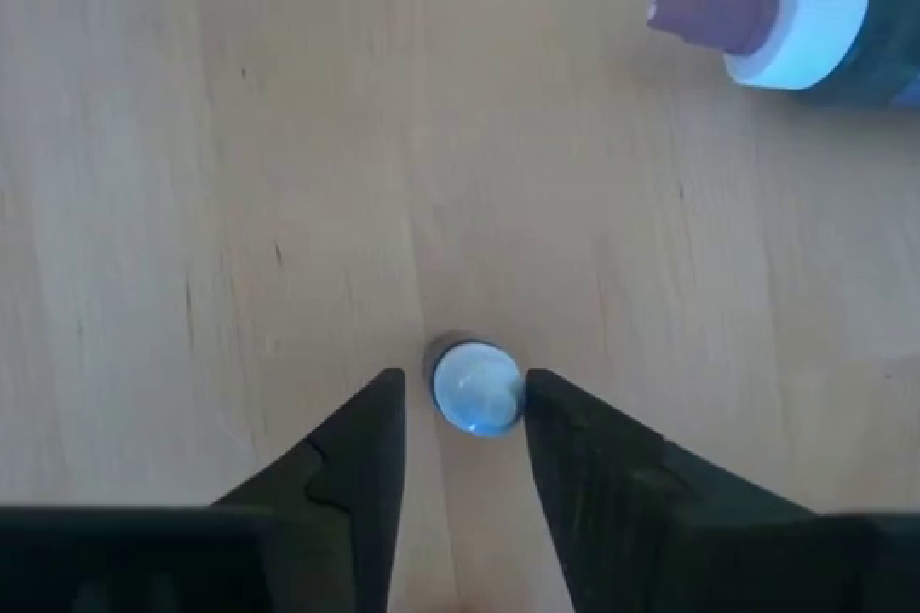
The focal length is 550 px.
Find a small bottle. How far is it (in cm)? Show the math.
Location: (476, 390)
Edge pixels: (430, 384), (522, 384)
Size in pixels = 522 − 430 = 92 px
True size ≈ 1.8 cm
Depth = focal length × true size / size in pixels = 550 × 1.8 / 92 = 10.8 cm
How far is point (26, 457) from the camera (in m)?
0.135
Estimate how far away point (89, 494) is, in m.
0.136
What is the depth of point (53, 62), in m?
0.133
